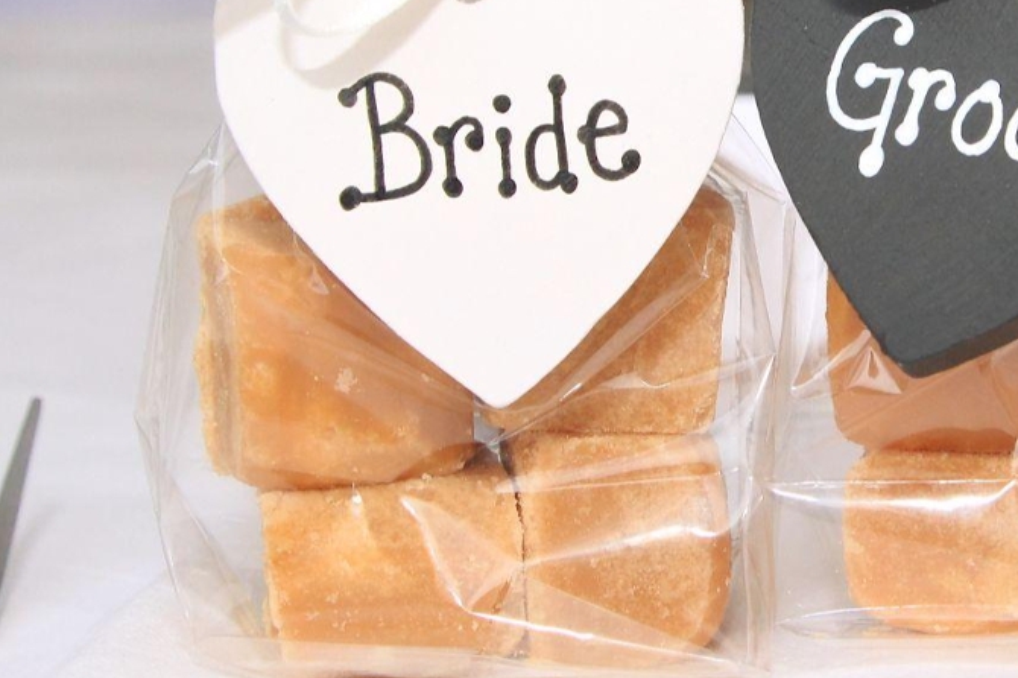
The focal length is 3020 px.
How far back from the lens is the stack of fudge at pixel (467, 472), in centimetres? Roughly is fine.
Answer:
29 cm
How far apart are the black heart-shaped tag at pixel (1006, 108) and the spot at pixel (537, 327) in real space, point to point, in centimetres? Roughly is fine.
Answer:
5 cm
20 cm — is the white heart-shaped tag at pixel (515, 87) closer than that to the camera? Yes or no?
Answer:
no
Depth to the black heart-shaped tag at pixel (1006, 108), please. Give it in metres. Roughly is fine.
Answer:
0.29 m
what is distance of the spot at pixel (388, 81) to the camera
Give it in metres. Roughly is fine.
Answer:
0.30 m
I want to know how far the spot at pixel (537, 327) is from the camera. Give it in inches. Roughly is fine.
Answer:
11 in
